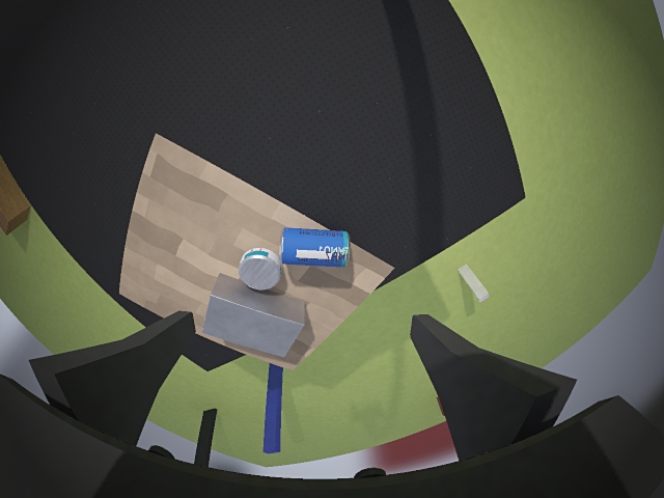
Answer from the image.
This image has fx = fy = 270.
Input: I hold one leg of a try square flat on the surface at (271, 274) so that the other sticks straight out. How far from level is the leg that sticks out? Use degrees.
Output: 90
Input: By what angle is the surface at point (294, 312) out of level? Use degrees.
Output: 90
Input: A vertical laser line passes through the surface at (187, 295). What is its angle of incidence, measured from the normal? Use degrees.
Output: 0
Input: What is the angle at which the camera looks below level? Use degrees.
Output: 58
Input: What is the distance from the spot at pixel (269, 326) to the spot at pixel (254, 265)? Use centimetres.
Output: 14
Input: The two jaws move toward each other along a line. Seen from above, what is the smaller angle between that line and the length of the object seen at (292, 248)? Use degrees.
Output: 5
